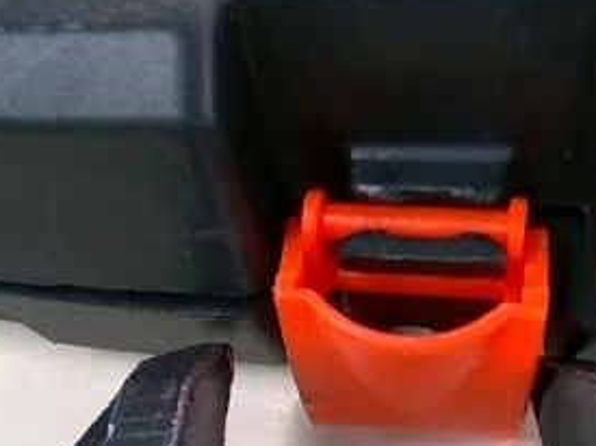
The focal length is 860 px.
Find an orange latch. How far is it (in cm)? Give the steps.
Location: (460, 377)
Endpoints: (277, 305), (545, 320)
Size in pixels = √((545 - 277)² + (320 - 305)²) = 268 px
Real size ≈ 2.7 cm
Distance from the camera = focal length × real size / size in pixels = 860 × 2.7 / 268 = 8.7 cm
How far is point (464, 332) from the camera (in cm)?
8.6
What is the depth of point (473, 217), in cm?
8.3
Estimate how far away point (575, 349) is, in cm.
9.7
